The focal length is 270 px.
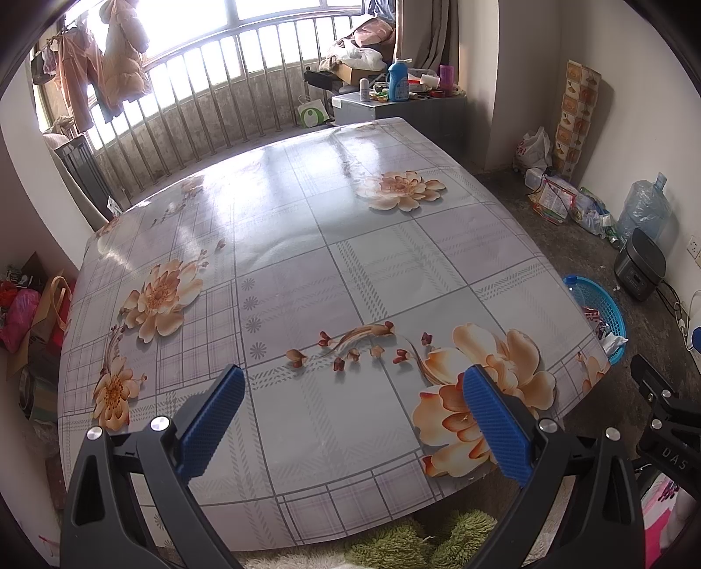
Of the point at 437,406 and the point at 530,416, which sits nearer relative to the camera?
the point at 530,416

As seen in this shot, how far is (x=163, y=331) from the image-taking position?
222 millimetres

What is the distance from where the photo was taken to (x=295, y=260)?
0.258 metres

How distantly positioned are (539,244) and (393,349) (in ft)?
3.323

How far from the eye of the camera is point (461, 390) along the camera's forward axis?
0.166 m

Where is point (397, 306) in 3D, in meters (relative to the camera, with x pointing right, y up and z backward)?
(0.038, -0.009, -0.215)

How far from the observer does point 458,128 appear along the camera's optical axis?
1.083 meters

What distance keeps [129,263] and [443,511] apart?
46.7cm

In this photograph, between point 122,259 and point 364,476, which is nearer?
point 364,476

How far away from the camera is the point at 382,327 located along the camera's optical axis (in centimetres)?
20.5

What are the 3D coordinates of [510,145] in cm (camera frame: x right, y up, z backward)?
(87.3, 81.3, -111.0)

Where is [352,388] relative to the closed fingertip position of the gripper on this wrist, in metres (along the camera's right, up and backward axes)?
(0.002, -0.029, -0.047)

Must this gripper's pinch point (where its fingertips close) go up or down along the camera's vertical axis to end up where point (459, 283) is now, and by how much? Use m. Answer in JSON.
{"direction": "up", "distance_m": 0.045}

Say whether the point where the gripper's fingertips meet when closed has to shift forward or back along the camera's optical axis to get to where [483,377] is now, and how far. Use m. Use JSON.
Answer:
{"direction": "back", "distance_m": 0.036}

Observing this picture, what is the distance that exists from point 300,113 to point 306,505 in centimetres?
237.0

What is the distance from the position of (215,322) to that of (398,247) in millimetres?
187

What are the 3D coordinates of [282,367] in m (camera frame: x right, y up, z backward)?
(-0.051, -0.054, -0.192)

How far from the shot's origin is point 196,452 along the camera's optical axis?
6.1 cm

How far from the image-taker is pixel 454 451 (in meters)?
0.142

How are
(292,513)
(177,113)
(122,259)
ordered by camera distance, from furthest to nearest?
1. (177,113)
2. (122,259)
3. (292,513)

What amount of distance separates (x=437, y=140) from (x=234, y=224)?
1.152 m

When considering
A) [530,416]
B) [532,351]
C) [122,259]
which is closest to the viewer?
[530,416]

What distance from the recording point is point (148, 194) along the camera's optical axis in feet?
5.320

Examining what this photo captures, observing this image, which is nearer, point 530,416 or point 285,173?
point 530,416

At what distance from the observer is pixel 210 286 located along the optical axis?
24.9 cm

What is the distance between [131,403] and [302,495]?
18.3 cm

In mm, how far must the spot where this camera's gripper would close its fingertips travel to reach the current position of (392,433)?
65
